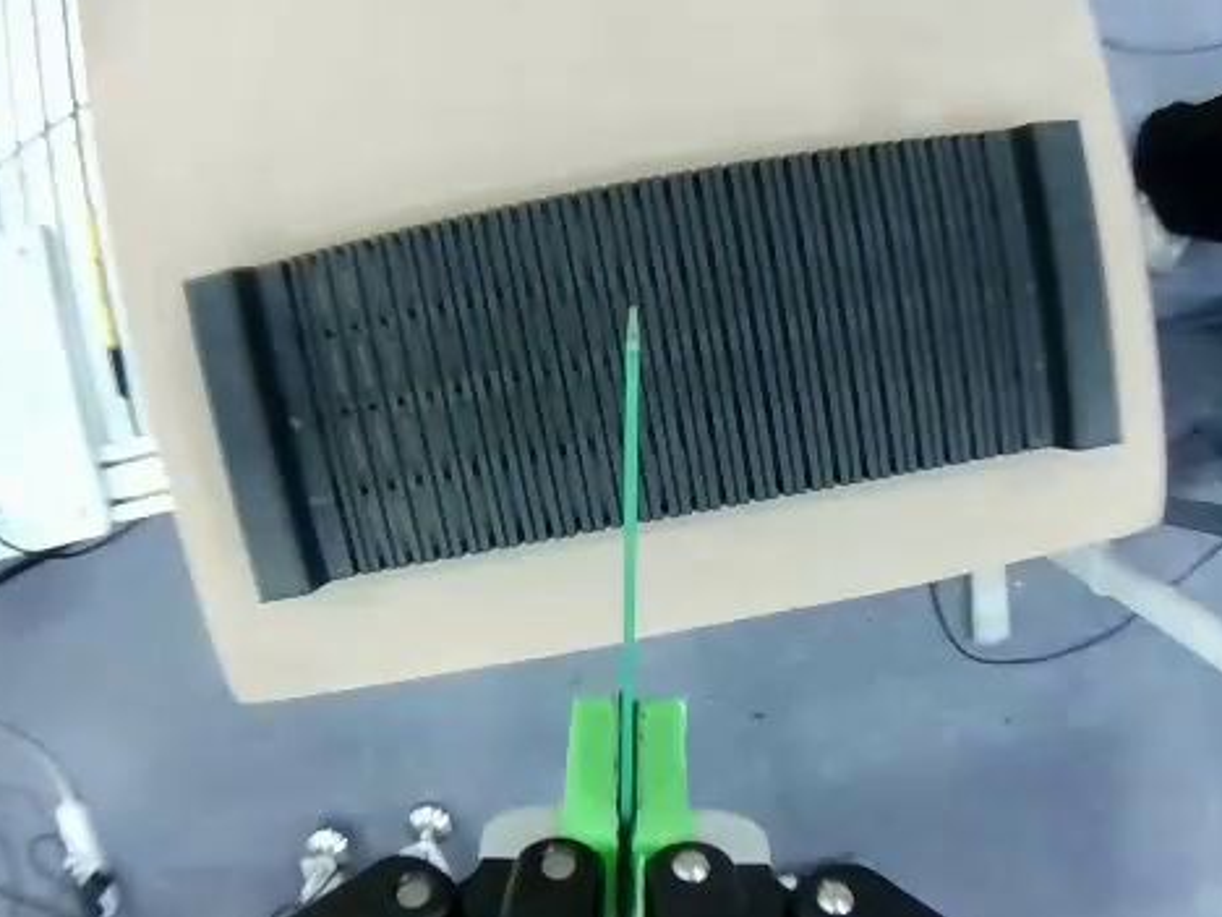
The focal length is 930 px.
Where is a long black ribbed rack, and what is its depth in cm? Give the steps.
Position in the image: (873, 312)
Endpoints: (628, 184), (689, 513)
Size in pixels = √((689 - 628)² + (513 - 184)²) = 335 px
Real size ≈ 17.6 cm
Distance from the camera = focal length × real size / size in pixels = 930 × 17.6 / 335 = 48.9 cm
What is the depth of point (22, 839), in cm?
163.3
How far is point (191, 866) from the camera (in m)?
1.62
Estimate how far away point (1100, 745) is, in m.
1.54
